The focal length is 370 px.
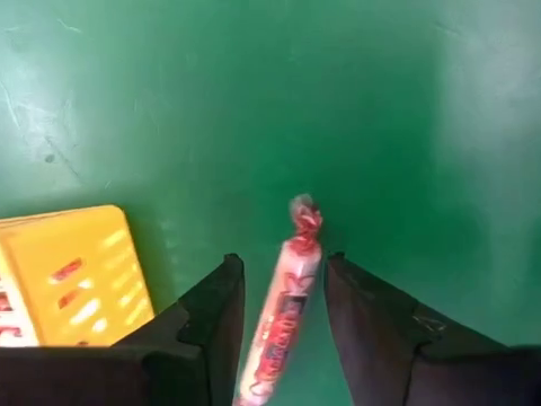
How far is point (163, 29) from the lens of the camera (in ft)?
0.372

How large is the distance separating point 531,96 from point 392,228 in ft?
0.153

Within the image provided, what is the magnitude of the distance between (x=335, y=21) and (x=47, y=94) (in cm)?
10.7

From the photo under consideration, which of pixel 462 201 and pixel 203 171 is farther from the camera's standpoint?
pixel 203 171

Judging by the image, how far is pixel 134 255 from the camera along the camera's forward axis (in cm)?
13.1

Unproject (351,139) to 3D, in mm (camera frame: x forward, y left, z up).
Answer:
(106, -23, 18)

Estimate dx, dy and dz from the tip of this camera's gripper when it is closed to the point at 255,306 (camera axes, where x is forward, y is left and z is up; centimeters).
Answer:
(2.0, 1.0, -1.7)

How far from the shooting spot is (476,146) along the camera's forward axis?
9.8 cm

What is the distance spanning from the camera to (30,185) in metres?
0.147

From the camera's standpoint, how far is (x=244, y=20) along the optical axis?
10.6 centimetres

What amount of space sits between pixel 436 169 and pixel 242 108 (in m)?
0.059

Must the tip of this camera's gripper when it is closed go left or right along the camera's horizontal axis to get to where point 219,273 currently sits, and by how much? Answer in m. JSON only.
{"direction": "left", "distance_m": 0.017}

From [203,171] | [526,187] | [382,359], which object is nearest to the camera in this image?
[382,359]

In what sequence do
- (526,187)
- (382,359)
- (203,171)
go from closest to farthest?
(382,359)
(526,187)
(203,171)

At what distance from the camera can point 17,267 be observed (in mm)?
81

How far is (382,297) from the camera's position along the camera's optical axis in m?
0.077

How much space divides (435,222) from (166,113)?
0.296 ft

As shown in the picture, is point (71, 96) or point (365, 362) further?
point (71, 96)

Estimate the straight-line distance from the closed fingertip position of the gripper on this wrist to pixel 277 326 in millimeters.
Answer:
20

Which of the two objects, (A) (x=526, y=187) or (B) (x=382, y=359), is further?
(A) (x=526, y=187)

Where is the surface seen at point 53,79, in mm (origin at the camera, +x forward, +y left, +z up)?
(130, 80, 45)

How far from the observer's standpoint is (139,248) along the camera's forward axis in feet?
0.454

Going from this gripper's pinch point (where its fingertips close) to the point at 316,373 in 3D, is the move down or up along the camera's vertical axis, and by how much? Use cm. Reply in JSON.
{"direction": "down", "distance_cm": 4.1}

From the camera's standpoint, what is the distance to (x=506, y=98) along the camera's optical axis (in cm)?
9.3

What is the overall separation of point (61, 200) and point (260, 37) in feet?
0.335

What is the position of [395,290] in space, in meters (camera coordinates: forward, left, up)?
(0.082, -0.027, -0.019)

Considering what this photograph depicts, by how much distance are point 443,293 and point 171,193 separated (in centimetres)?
9.3
